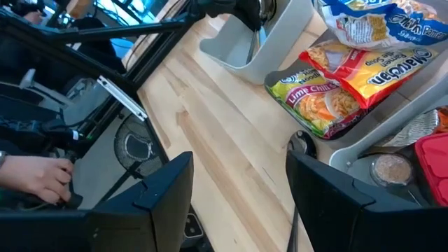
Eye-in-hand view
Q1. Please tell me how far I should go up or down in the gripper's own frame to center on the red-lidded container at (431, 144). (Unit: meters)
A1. down by 0.035 m

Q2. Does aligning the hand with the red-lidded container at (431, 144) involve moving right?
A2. yep

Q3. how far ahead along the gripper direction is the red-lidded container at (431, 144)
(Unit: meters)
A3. 0.093 m

